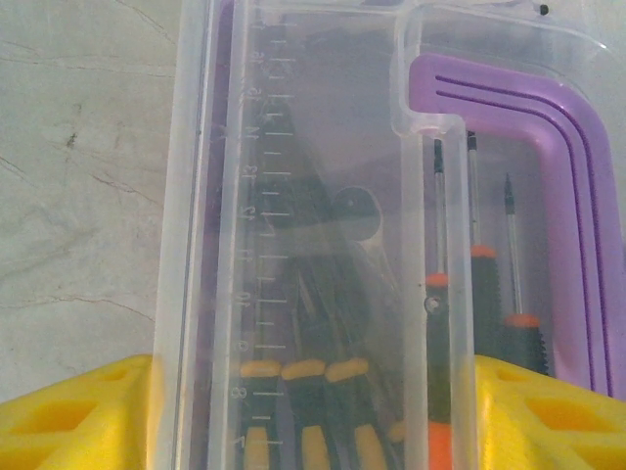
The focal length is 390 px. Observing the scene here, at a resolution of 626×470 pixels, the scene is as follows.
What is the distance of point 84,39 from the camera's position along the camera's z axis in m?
0.192

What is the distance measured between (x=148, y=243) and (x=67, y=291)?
1.65 inches

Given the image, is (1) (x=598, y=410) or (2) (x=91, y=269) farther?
(2) (x=91, y=269)

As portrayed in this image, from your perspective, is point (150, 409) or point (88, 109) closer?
point (150, 409)

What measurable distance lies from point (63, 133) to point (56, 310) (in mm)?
85

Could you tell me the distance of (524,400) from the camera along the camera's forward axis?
0.070m

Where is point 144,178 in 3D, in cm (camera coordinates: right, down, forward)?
(-8.1, -2.9, 19.1)

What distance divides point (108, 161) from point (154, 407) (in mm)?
140

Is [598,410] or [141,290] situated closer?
[598,410]

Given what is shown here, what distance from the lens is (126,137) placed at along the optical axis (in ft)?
0.627

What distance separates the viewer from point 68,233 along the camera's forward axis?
180 mm

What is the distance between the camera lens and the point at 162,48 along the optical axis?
20.0cm

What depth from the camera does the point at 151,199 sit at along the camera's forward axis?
0.625 ft

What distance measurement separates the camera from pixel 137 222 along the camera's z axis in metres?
0.188

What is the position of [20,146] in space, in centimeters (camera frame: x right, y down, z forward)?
(-13.6, -4.3, 18.0)

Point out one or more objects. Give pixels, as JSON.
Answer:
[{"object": "clear lid", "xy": [323, 147]}]

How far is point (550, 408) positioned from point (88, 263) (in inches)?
7.34

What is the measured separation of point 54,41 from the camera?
0.189 metres
